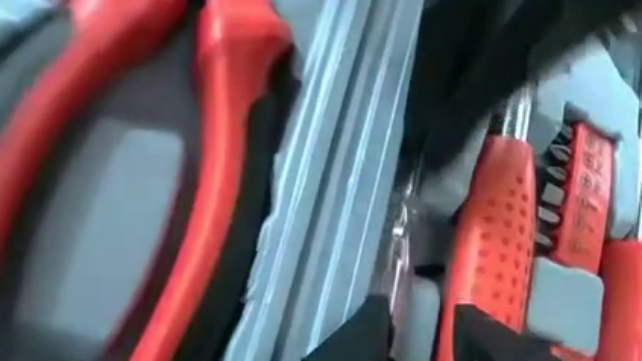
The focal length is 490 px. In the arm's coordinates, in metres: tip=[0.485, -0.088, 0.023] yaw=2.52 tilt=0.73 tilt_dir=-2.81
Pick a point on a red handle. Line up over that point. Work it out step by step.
Red handle: at (490, 263)
Where the gripper would land: (409, 322)
Offset right in the picture ≈ 0.020 m
Offset up in the picture ≈ 0.015 m
Picture right, in the arm's axes = (cos(yaw), sin(yaw)) = (cos(2.52), sin(2.52)) = (-0.813, 0.582)
Picture up, in the arm's axes = (-sin(yaw), cos(yaw)) = (-0.582, -0.813)
Move = offset right * picture right + offset up * picture up = 0.020 * (-0.813, 0.582) + 0.015 * (-0.582, -0.813) = (-0.025, -0.001) m
Goal = tip + move = (0.485, -0.088) + (-0.025, -0.001) = (0.460, -0.089) m
Distance to move = sqrt((-0.025)^2 + (-0.001)^2) = 0.025 m
Lined up before the move (within 0.02 m)? 0.025 >= 0.02, so no
